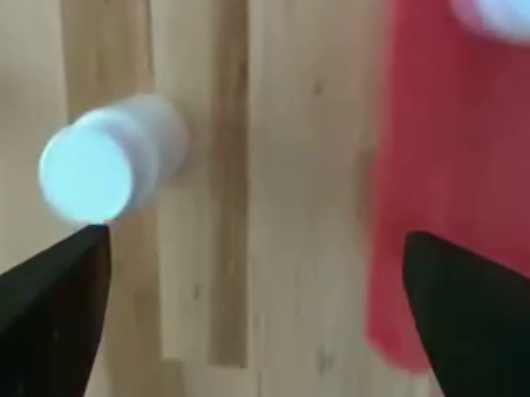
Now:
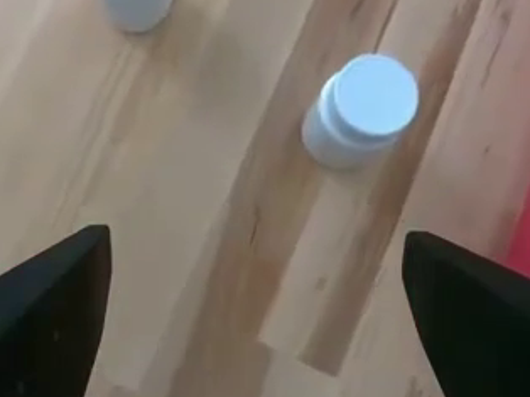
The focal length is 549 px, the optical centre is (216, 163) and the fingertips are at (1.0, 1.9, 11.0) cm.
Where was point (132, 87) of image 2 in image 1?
out of view
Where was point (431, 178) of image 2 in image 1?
[264, 144]
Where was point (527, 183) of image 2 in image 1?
[379, 108]
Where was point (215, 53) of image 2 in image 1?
out of view
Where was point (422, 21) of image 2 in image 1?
out of view
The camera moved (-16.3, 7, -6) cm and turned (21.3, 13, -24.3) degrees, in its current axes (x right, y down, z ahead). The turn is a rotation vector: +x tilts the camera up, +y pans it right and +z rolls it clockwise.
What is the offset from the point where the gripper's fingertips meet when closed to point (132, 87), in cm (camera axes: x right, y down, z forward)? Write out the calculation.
Match in image 1: out of view, so can't triangulate
Estimated depth ≈ 29.9 cm
Right of the camera = (x − centre x) × depth / focal length = (132 − 216) × 29.9 / 549 = -4.6 cm
Down from the camera = (y − centre y) × depth / focal length = (87 − 163) × 29.9 / 549 = -4.1 cm
From the fingertips = (right, down, depth) − fingertips = (-4.6, -4.1, 29.9) − (1.0, 1.9, 11.0) = (-5.6, -6.0, 18.9) cm
If I closed now, would that point be between the fingertips? no
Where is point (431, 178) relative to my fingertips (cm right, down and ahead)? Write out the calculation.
Match in image 1: (264, 144)
Lens distortion: small
Without the rotation = (264, 144) rotated by (-21.3, -13, 24.3) degrees = (99, 346)
Parallax in x = 99 − 431 = -332 px
Pixels from centre = 99 − 216 = -117 px
Depth = (focal length × move right − pixels from centre × move ahead) / parallax = (549 × (-16.3) − (-117) × (-6)) / (-332) = (-8948.7 − 702) / (-332) = -9650.7 / (-332) = 29.1 cm
Right of the camera = (x − centre x) × depth / focal length = (431 − 216) × 29.1 / 549 = 11.4 cm
Down from the camera = (y − centre y) × depth / focal length = (178 − 163) × 29.1 / 549 = 0.8 cm
From the fingertips = (right, down, depth) − fingertips = (11.4, 0.8, 29.1) − (1.0, 1.9, 11.0) = (10.4, -1.1, 18.1) cm
If I closed now, would that point be between the fingertips? no
